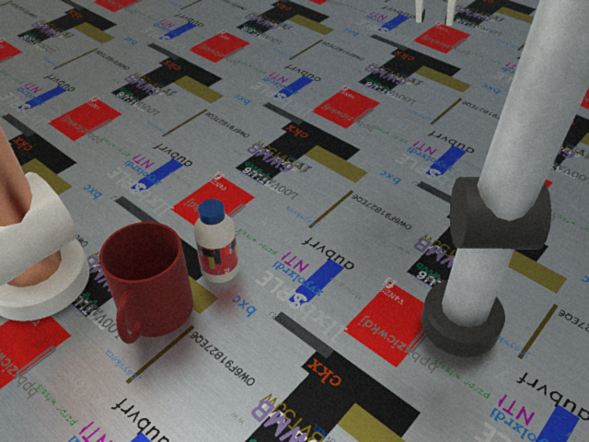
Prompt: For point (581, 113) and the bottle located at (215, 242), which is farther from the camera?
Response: Point (581, 113) is further.

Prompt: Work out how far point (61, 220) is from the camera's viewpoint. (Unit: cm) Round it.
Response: Close to 66 centimeters.

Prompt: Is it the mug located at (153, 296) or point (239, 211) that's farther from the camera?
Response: Point (239, 211), by depth.

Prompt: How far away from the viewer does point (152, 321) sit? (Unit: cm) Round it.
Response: Maybe 66 centimeters.

